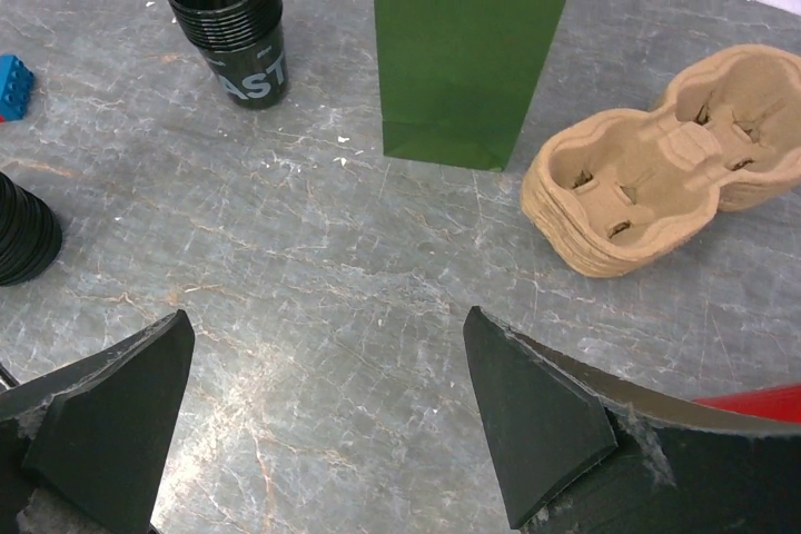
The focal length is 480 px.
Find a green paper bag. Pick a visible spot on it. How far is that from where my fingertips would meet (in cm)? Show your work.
Where the fingertips would meet: at (327, 322), depth ≈ 15.0 cm
Green paper bag: at (461, 47), depth ≈ 31.0 cm
Ahead = object depth − fingertip depth = 31.0 − 15.0 = 16.0 cm
Right of the fingertips ≈ 8.5 cm
Down from the fingertips ≈ -16.0 cm
Total distance = √(ahead² + right² + down²) = √(16.0² + 8.5² + (-16.0)²) = 24.2 cm
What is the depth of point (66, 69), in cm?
54.2
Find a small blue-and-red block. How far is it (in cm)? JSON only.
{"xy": [2, 88], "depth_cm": 49.8}
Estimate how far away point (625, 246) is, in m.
0.313
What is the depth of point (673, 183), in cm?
33.3
